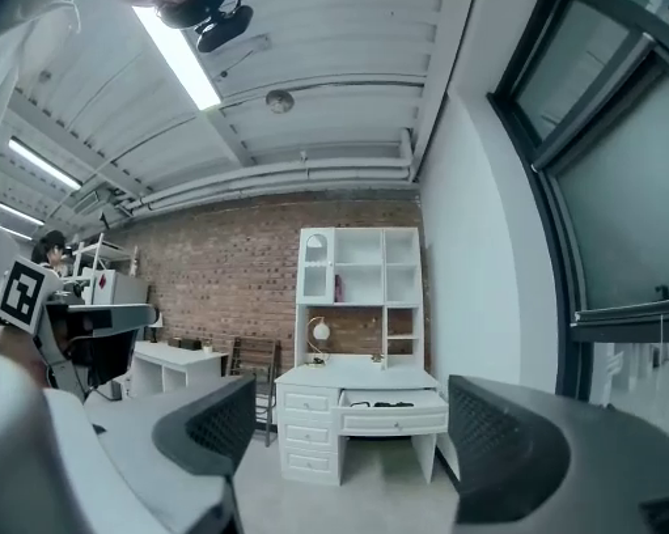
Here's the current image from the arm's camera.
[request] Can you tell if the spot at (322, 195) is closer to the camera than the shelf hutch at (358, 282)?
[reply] No
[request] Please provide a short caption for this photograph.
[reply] White desk with hutch against a brick wall
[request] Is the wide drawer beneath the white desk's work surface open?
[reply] Yes, it is open.
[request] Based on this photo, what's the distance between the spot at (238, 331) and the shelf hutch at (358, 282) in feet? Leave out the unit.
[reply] 4.5
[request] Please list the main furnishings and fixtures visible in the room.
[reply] Desk with hutch, lamp, wooden chair, low white cabinet, ceiling lights, pipes, window
